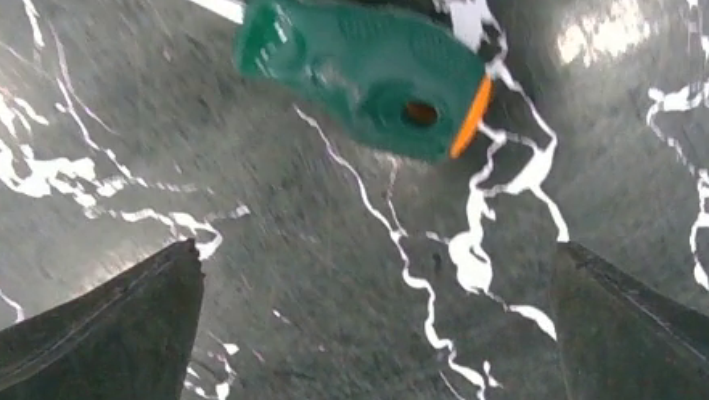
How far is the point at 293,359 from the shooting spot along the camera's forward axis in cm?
23.5

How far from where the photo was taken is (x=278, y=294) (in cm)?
22.4

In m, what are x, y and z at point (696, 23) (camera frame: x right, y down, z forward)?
(0.088, -0.045, 0.173)

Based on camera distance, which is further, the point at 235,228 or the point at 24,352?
the point at 235,228

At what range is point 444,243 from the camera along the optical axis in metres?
0.210

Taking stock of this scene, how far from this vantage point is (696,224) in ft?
0.650

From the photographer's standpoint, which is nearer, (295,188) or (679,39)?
(679,39)

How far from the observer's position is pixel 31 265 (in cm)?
22.9

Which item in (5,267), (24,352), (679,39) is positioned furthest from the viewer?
(5,267)

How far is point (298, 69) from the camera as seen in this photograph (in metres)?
0.162

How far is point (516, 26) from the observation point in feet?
0.584

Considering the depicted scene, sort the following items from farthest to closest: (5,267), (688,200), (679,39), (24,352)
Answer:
(5,267), (688,200), (679,39), (24,352)

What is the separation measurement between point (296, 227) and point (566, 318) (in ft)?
0.322

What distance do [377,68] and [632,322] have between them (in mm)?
81

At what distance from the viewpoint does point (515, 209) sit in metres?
0.202

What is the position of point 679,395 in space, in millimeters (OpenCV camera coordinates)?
(40, 24, 85)

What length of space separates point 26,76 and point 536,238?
0.154 metres

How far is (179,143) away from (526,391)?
137 mm

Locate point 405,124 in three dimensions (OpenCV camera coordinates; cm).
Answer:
(1.2, -1.7, 15.8)

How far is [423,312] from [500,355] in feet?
0.098

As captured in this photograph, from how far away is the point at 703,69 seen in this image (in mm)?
178

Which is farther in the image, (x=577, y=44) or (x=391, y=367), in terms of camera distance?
(x=391, y=367)

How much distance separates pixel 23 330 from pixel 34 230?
0.137 m
